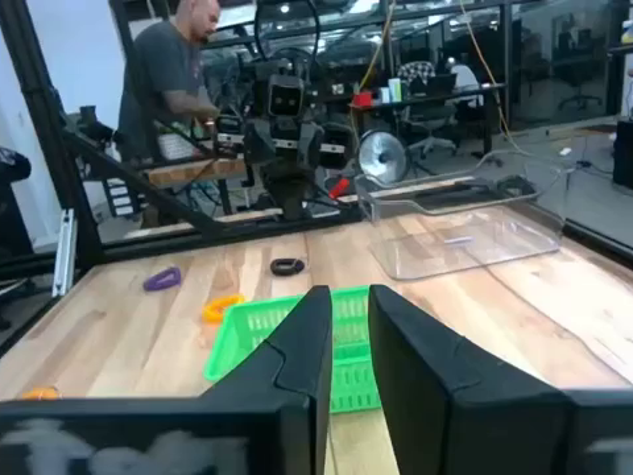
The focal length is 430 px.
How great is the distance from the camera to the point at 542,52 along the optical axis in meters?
4.374

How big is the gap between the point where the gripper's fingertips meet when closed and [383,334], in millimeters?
20

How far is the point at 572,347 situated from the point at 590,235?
233 mm

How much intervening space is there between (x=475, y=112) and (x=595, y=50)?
1242 millimetres

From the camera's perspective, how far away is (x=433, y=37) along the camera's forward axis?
13.220ft

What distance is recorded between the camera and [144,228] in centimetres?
91.0

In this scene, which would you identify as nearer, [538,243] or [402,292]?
[402,292]

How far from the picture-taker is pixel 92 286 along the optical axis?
0.662 metres

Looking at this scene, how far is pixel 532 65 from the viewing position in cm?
444.1

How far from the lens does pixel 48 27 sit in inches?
112.99

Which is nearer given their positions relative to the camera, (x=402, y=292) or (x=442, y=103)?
(x=402, y=292)

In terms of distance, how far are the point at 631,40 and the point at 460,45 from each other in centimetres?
139.7

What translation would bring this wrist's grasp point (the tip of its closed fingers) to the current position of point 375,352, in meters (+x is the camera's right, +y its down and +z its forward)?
(0.003, 0.009, -0.011)

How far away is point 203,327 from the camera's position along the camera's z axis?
1.616 feet

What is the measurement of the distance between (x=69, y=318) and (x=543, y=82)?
504.1cm

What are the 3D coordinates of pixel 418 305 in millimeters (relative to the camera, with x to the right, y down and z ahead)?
(112, 74, 472)

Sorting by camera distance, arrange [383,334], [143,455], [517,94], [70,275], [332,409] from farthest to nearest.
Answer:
[517,94], [70,275], [332,409], [383,334], [143,455]

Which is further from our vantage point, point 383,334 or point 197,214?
point 197,214

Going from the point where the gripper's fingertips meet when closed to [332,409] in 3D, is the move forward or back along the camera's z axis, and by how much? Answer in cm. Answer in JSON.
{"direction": "forward", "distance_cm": 22.3}

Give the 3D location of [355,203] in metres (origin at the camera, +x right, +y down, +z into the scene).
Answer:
(0.073, -0.063, 0.808)

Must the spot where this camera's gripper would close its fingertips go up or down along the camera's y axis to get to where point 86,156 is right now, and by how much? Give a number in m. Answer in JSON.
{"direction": "up", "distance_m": 0.151}

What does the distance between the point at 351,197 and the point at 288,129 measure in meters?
0.304

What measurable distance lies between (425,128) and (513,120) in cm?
99.5

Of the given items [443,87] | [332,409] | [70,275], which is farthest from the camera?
[443,87]

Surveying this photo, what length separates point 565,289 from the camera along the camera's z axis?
18.00 inches

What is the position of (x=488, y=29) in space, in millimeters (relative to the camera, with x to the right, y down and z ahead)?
(1684, -2032, 4153)

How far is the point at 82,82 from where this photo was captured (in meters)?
3.026
